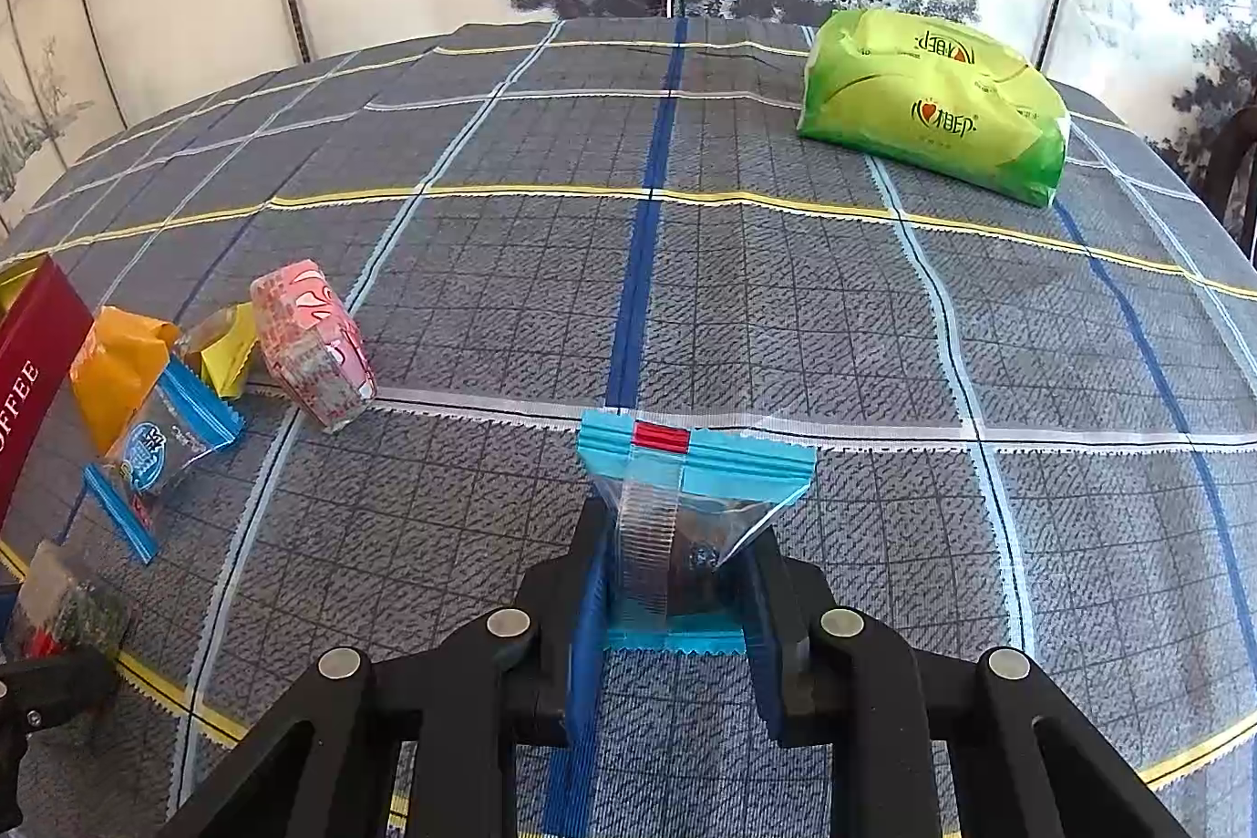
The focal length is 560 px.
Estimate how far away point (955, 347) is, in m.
0.17
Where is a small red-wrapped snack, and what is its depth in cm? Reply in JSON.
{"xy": [310, 340], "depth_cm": 12.7}
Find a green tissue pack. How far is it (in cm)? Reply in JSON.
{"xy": [932, 93], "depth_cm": 21.3}
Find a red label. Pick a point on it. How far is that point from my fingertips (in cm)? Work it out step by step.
Where the fingertips would meet: at (674, 526), depth ~ 12.9 cm
Red label: at (664, 439), depth ~ 10.2 cm
Forward = object depth - fingertip depth = 10.2 - 12.9 = -2.7 cm
Right of the fingertips ~ -0.2 cm
Down from the fingertips ~ -2.4 cm
Distance = sqrt(forward**2 + right**2 + down**2) = sqrt((-2.7)**2 + (-0.2)**2 + (-2.4)**2) = 3.6 cm
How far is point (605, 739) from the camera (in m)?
0.10
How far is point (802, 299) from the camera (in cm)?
17.9
